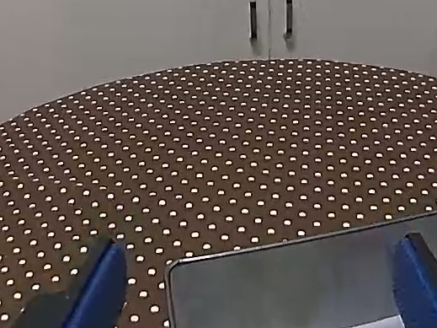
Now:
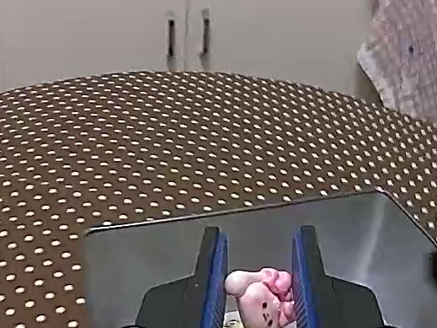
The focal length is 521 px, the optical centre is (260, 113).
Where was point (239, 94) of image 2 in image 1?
[328, 81]
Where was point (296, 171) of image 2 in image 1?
[391, 166]
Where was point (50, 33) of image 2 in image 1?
[128, 21]
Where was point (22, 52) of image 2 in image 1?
[101, 42]
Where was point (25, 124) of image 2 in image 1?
[105, 125]
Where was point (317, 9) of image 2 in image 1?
out of view
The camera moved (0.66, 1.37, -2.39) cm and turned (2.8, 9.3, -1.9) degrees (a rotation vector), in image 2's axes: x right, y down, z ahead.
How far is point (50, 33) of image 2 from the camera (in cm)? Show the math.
In image 1: (128, 21)
Lens distortion: too large to triangulate
Estimated depth ≈ 91.9 cm
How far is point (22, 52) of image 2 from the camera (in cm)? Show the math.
In image 1: (101, 42)
Lens distortion: too large to triangulate
Estimated depth ≈ 91.6 cm
